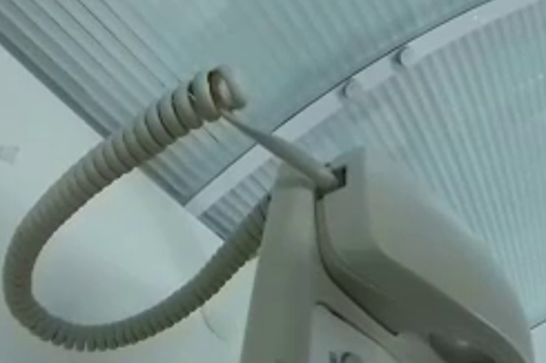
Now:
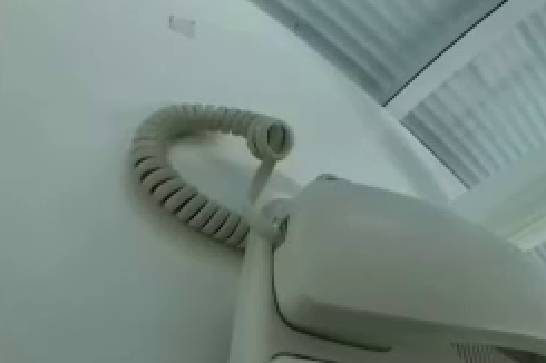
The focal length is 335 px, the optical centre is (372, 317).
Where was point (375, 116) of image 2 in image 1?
[176, 214]
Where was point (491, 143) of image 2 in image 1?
hidden
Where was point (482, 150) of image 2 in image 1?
hidden
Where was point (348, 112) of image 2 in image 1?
[133, 214]
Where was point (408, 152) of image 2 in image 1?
[190, 244]
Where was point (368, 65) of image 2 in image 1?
[177, 168]
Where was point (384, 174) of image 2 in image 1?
[147, 265]
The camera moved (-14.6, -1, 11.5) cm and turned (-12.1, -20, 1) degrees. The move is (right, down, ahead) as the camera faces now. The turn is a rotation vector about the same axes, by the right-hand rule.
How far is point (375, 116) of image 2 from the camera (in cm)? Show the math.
Same point in image 1: (176, 214)
Lens distortion: too large to triangulate
Depth by eye ≈ 34.7 cm
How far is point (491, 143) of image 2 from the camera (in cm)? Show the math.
Same point in image 1: hidden, so can't triangulate
Depth by eye ≈ 50.2 cm
